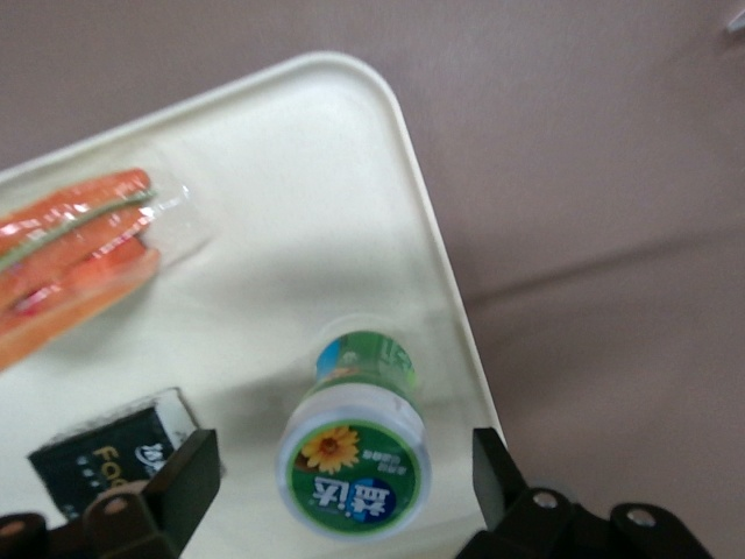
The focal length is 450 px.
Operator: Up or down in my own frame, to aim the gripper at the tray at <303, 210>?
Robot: Up.
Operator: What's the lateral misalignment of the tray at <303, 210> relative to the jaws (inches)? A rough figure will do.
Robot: Left by 1 in.
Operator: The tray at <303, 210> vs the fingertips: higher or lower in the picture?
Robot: Higher.
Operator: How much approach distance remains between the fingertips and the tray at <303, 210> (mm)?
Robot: 69 mm.
